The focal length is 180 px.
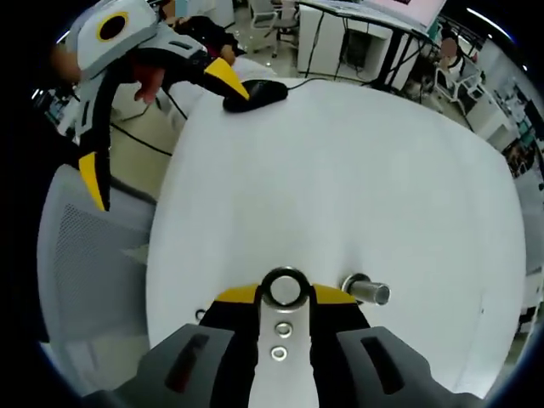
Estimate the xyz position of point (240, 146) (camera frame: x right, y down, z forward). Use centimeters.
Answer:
(-5.2, -8.4, 23.3)

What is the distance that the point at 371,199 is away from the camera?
0.669 ft

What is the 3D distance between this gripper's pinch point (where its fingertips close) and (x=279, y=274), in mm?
13

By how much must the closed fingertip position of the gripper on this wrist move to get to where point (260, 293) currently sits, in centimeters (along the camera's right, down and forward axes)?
(-1.5, -0.8, -2.2)

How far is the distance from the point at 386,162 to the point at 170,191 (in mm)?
306

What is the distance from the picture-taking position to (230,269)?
182mm

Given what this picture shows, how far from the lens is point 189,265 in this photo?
18.4 centimetres

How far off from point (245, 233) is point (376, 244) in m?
0.152

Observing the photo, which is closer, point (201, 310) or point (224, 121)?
point (201, 310)

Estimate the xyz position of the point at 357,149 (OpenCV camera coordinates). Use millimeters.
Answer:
(112, -83, 228)

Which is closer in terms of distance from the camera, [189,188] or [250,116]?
[189,188]

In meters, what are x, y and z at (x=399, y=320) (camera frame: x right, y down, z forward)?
(0.149, 0.138, 0.152)

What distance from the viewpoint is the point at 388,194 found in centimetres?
20.5

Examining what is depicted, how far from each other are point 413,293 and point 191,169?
13.31 inches

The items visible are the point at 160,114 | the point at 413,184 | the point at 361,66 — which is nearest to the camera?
the point at 413,184

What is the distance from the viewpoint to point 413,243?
183 mm

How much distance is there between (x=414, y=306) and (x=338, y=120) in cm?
28.9

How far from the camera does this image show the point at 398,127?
0.807ft

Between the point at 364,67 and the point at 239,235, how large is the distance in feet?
7.365

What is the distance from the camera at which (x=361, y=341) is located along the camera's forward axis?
0.155 ft

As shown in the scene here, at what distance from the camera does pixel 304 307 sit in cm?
16.7

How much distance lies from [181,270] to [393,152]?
13.14 inches

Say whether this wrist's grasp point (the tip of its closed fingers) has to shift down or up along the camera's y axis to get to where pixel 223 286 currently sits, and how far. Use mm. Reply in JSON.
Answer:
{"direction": "down", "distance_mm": 24}

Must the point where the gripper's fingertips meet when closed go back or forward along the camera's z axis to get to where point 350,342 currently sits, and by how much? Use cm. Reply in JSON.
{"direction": "back", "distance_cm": 7.8}

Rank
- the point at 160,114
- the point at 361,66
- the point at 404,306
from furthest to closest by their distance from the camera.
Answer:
the point at 361,66
the point at 160,114
the point at 404,306

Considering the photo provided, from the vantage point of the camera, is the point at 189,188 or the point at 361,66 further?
the point at 361,66

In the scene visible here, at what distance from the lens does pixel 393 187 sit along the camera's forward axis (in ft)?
0.684
